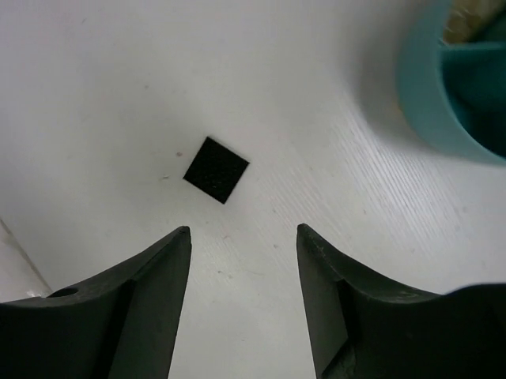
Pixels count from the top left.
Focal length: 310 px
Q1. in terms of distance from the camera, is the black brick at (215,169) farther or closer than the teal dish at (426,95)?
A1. farther

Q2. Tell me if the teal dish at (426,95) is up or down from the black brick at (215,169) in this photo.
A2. up

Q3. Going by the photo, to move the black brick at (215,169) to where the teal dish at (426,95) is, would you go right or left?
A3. right

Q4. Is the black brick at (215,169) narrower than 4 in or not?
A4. yes

